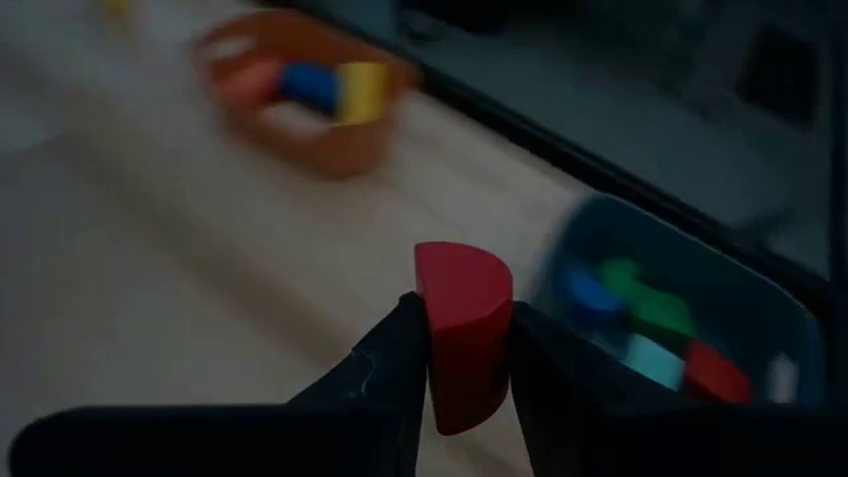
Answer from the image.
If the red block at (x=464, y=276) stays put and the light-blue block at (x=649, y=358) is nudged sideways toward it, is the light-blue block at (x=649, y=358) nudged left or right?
left
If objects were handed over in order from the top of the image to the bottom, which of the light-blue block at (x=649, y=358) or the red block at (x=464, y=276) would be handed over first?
the red block
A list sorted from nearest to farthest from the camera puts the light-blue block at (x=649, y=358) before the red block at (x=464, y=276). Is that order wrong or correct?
wrong
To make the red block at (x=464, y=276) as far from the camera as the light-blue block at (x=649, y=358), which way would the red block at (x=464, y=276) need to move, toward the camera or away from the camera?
away from the camera
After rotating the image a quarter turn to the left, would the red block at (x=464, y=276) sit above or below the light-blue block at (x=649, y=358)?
below
